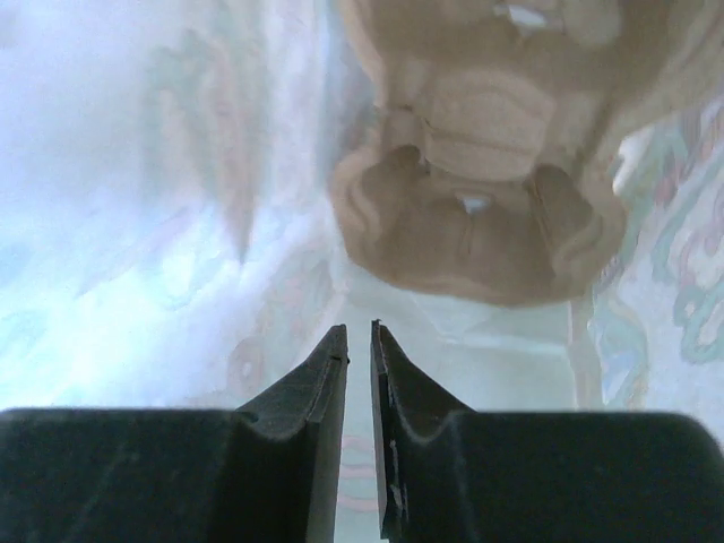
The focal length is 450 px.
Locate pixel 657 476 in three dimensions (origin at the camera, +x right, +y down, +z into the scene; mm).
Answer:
(21, 14, 31)

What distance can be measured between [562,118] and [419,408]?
168 millimetres

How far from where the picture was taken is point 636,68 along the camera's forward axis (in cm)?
17.6

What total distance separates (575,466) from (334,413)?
76 millimetres

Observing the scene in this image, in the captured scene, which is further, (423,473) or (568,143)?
(568,143)

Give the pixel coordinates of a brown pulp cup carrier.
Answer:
(481, 147)

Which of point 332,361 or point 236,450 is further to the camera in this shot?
point 332,361

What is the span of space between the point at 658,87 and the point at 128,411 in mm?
217

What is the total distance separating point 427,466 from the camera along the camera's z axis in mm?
46

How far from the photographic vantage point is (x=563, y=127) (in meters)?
0.196

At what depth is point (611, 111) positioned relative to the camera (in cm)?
18.7

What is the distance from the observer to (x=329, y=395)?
0.298 ft

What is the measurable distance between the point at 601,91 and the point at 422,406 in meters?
0.171

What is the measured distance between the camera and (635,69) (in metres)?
0.176

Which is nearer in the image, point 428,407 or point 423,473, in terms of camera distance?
point 423,473

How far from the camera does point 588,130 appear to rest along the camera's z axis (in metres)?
0.194

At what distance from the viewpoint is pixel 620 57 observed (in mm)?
176

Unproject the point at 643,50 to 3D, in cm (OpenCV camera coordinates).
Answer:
(11.0, -8.9, 17.2)
